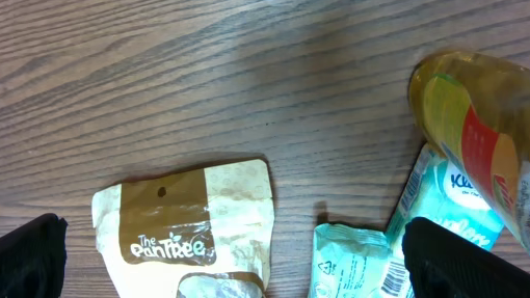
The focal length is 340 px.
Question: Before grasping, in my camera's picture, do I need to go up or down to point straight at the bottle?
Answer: Up

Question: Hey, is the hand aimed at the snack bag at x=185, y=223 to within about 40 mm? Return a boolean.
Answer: False

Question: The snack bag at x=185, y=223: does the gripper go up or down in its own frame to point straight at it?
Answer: Down

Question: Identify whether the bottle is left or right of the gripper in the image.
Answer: Right

